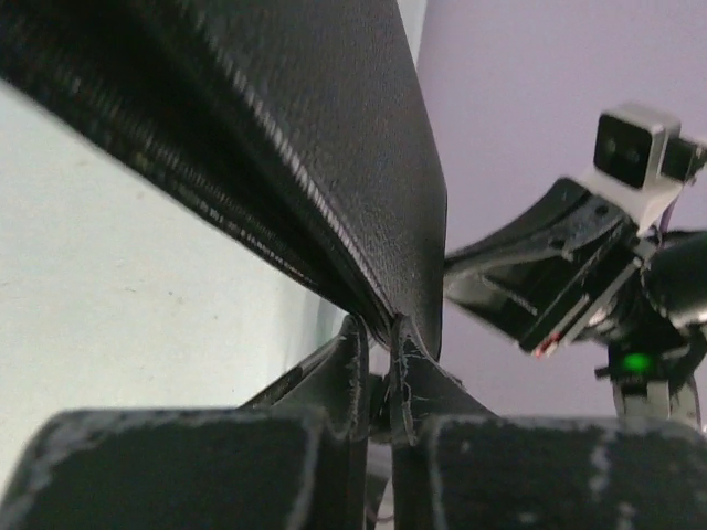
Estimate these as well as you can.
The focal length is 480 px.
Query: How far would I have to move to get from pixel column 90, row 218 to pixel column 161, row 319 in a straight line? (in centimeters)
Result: About 7.6 centimeters.
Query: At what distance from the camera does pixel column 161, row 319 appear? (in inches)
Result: I'd estimate 10.4 inches.
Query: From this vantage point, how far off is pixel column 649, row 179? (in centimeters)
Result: The depth is 27.2 centimeters.
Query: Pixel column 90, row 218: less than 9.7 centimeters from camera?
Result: No
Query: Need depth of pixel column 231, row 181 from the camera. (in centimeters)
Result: Approximately 7.5 centimeters.
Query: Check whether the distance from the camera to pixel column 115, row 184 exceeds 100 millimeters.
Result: Yes
